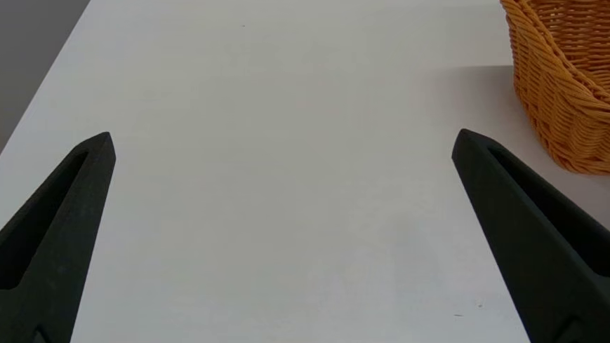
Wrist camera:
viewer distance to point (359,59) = 488 mm
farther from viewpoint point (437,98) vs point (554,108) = Point (437,98)
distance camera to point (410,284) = 309 mm
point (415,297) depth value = 303 mm
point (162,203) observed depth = 346 mm
